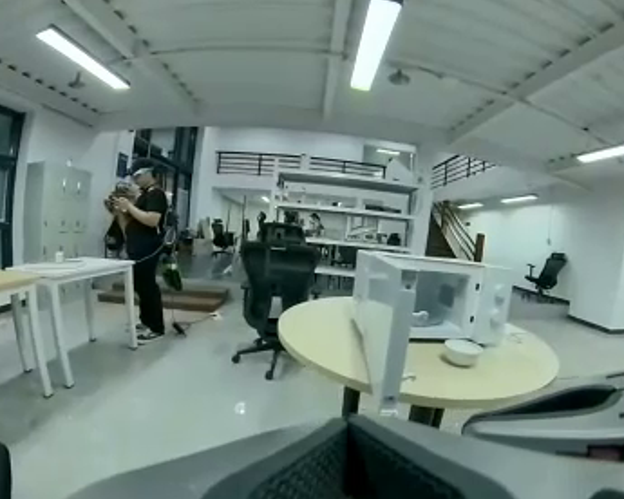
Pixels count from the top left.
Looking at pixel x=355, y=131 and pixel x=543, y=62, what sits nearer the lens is pixel x=543, y=62.
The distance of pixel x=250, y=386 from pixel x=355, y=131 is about 3.54 m.
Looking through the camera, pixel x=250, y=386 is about 1.73 m away.
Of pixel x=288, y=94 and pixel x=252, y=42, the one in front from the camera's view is pixel x=252, y=42.
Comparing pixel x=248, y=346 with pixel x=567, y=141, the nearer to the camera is pixel x=248, y=346.
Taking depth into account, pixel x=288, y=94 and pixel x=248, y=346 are 3.09 m apart.
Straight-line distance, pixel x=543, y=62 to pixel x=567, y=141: 1.89 m.
